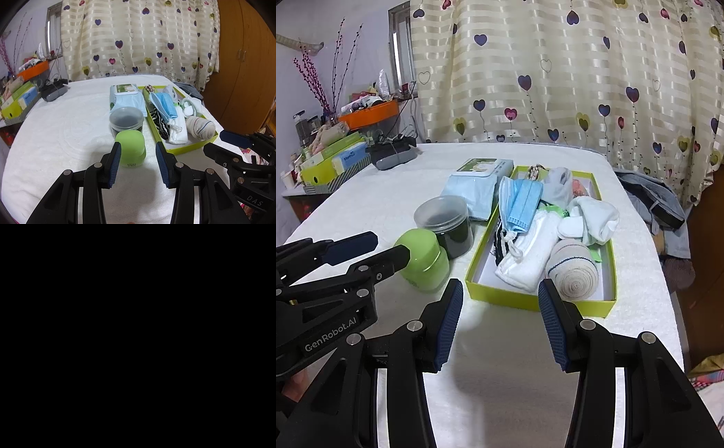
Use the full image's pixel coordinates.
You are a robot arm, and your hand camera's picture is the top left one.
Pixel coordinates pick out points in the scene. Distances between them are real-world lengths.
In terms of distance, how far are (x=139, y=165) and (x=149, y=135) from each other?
0.084 meters

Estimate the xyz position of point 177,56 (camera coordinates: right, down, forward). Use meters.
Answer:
(0.342, -0.521, 0.766)

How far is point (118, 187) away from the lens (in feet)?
0.507

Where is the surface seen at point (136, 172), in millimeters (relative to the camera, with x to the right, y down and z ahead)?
(-2, 102, 179)

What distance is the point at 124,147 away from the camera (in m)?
0.158

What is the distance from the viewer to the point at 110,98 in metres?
0.307

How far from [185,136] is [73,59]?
2.382 feet

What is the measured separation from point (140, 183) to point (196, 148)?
0.144 m

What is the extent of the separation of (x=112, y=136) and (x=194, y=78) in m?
1.020

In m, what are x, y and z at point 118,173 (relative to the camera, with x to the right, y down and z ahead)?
(-0.036, 0.104, 0.176)

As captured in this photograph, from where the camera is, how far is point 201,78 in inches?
34.09

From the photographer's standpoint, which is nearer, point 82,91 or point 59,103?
point 59,103

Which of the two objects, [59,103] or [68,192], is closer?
[68,192]

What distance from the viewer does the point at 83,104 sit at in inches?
13.86

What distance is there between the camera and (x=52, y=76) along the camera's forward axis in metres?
0.619

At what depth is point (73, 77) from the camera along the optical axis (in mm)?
580

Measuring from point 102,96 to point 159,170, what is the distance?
33.6cm

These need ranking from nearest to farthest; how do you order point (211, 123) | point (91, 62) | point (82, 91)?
point (211, 123) → point (82, 91) → point (91, 62)

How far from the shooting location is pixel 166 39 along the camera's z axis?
0.674m

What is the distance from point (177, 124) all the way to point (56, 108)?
0.429 metres

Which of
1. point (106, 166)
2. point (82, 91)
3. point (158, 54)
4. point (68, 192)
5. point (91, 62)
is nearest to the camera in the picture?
point (68, 192)

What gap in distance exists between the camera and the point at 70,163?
18.0 centimetres
